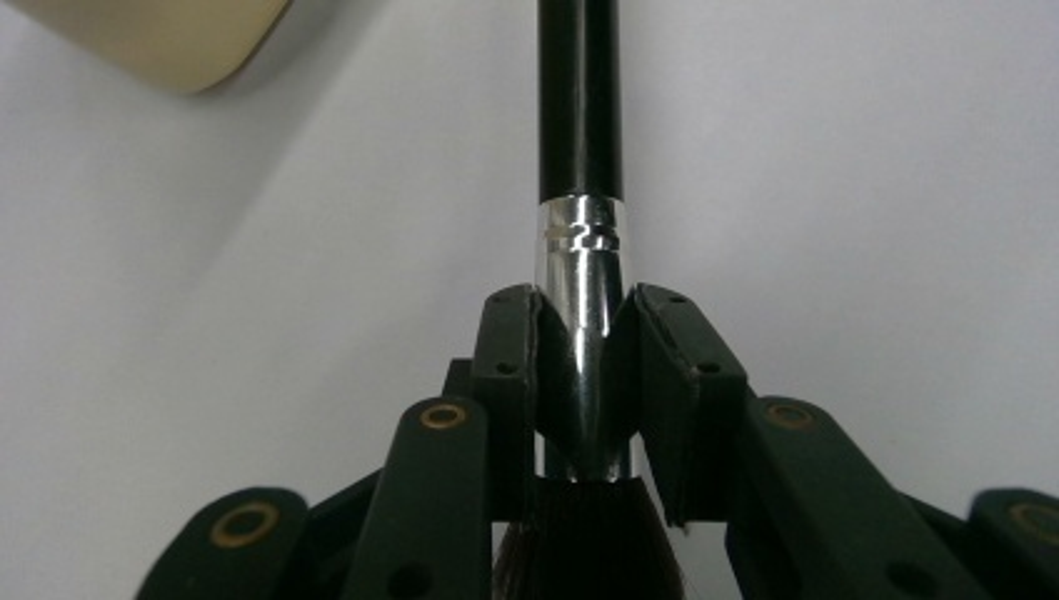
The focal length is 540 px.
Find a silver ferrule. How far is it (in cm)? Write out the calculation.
Position in the image: (583, 266)
Edge pixels: (586, 196), (586, 478)
Apparent span = 478 - 196 = 282 px
Physical span ≈ 4.4 cm
Depth = focal length × physical span / apparent span = 540 × 4.4 / 282 = 8.4 cm
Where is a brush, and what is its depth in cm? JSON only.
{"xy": [585, 548], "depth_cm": 7.8}
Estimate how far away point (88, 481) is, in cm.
14.6
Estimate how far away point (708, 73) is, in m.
0.14
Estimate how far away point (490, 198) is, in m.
0.14
